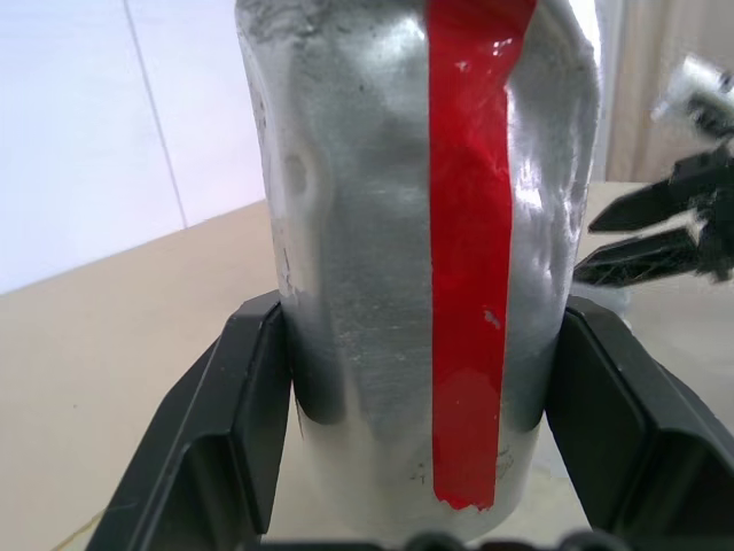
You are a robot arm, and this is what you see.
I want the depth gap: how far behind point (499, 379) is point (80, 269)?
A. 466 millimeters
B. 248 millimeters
A.

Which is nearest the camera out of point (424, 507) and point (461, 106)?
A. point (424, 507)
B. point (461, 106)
B.

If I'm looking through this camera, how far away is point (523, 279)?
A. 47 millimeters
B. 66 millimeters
B.

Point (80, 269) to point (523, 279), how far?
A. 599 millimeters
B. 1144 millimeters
A.

